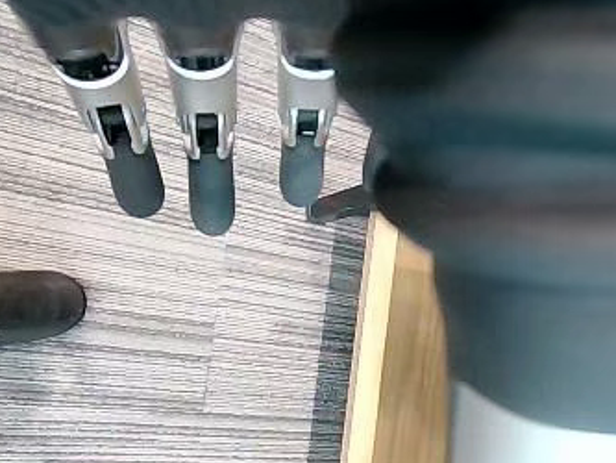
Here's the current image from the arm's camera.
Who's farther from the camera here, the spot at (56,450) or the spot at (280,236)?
That would be the spot at (280,236).
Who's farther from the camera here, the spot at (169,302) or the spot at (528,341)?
That would be the spot at (169,302).
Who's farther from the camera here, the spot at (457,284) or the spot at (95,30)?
That would be the spot at (95,30).
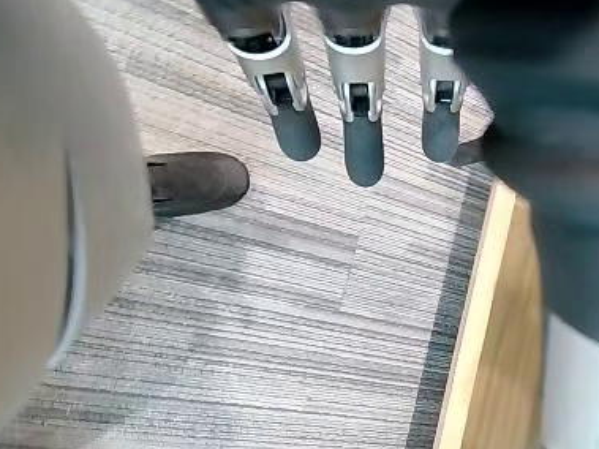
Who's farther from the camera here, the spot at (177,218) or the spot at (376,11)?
That would be the spot at (177,218).
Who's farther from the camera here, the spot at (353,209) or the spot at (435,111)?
That would be the spot at (353,209).
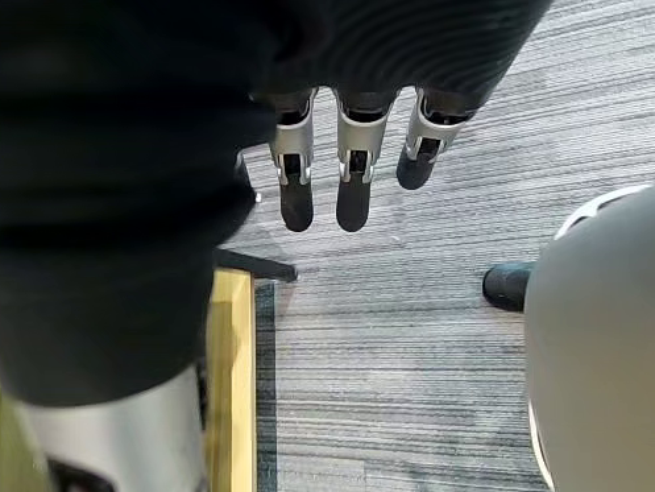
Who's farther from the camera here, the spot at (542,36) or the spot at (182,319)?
That would be the spot at (542,36).
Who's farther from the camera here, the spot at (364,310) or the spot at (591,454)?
That would be the spot at (364,310).
